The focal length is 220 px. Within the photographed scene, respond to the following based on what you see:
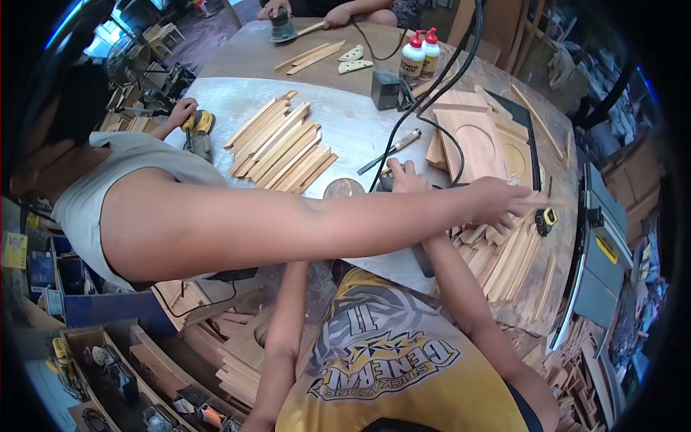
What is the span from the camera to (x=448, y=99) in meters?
0.426

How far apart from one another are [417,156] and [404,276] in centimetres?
32.4

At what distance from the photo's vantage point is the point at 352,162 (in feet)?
1.922

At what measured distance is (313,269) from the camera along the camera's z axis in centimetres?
140.2

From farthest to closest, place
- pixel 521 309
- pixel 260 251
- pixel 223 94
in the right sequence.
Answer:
pixel 223 94, pixel 521 309, pixel 260 251

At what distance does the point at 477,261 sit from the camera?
1.588 ft

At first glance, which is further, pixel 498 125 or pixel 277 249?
pixel 498 125

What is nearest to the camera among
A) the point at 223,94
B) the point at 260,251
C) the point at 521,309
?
the point at 260,251

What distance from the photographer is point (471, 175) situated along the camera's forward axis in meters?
0.410

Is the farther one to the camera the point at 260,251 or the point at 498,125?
the point at 498,125

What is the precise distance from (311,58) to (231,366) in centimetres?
140.1

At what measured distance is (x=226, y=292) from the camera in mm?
1089

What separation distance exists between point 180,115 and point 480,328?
3.056 ft

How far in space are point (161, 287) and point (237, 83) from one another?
1078 millimetres

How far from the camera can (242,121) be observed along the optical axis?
25.20 inches

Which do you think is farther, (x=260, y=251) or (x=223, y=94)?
(x=223, y=94)

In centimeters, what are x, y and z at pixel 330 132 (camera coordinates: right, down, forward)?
(-1.8, -27.5, 60.4)

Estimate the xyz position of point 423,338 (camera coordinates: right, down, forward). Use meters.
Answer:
(0.144, 0.184, 0.312)

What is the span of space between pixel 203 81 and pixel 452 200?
1.057 m

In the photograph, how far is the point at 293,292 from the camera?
1.483 feet

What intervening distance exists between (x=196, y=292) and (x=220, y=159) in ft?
2.223

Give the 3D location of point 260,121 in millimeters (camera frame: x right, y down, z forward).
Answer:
(-235, -322, 599)

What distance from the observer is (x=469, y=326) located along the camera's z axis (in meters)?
0.322
